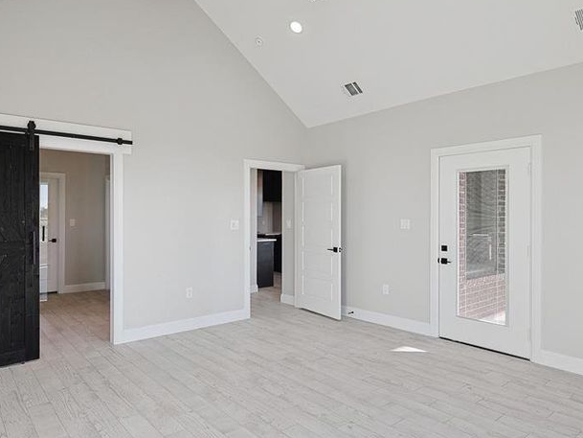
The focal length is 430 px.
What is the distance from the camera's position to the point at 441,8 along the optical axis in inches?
154

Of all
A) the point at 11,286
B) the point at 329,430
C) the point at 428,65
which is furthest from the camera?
the point at 428,65

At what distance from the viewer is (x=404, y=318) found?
5263 mm

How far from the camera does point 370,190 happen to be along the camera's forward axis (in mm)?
5615

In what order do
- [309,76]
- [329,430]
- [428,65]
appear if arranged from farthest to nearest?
1. [309,76]
2. [428,65]
3. [329,430]

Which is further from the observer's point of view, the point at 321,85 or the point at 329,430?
the point at 321,85

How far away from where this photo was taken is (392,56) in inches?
183

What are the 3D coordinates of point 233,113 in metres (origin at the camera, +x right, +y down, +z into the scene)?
(-0.77, -1.39, 5.59)

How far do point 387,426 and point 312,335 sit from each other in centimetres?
211

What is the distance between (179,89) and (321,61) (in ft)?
5.70

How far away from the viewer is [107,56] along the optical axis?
14.6 ft

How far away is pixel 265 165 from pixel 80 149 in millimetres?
2463

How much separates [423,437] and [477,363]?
64.6 inches

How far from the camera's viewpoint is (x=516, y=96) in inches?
169

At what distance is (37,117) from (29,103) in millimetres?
147

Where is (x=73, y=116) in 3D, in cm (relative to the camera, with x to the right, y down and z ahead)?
(-223, -105, 426)

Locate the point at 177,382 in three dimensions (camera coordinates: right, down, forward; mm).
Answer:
(-959, 1372, 3571)

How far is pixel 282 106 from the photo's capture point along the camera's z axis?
20.3 feet

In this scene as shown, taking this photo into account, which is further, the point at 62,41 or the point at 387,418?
the point at 62,41

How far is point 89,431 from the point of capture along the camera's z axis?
9.00 ft

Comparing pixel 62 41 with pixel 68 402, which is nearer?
pixel 68 402

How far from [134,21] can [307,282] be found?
13.1 ft

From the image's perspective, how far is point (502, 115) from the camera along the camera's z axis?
14.4ft
